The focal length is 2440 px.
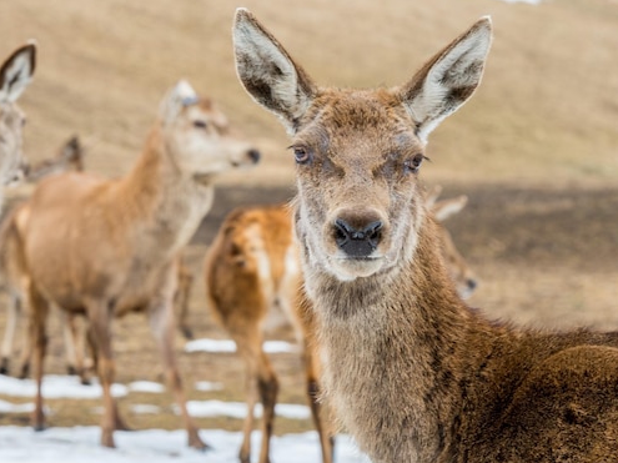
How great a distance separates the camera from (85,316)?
784 inches

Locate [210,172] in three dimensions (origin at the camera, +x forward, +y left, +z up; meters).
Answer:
(19.84, 0.80, 0.48)

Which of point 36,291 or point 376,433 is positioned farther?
point 36,291

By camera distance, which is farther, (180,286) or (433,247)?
(180,286)

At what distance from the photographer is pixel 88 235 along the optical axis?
19.2m

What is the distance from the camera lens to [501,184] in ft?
208

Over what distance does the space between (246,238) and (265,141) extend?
58896 millimetres

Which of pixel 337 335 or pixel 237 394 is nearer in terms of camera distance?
pixel 337 335

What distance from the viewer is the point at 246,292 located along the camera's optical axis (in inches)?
695

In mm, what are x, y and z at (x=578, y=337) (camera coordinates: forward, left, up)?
(9104, -1006, -396)

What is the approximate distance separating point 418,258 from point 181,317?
1922 cm

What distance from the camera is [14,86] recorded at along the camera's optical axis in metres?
18.3

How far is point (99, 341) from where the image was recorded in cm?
1852

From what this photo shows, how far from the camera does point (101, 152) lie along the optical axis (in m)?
67.5

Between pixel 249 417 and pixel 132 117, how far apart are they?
59.7 m

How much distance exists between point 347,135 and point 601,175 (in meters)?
66.7

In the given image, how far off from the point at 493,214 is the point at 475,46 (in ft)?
126

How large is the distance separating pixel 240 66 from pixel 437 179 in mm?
55431

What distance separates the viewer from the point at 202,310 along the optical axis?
33.0m

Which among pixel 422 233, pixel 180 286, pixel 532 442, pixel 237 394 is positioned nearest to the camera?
pixel 532 442

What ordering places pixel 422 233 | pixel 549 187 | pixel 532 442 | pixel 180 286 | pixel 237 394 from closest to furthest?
pixel 532 442 < pixel 422 233 < pixel 237 394 < pixel 180 286 < pixel 549 187

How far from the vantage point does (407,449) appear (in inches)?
345

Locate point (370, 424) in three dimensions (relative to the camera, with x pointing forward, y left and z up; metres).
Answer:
(8.93, -0.22, -0.71)
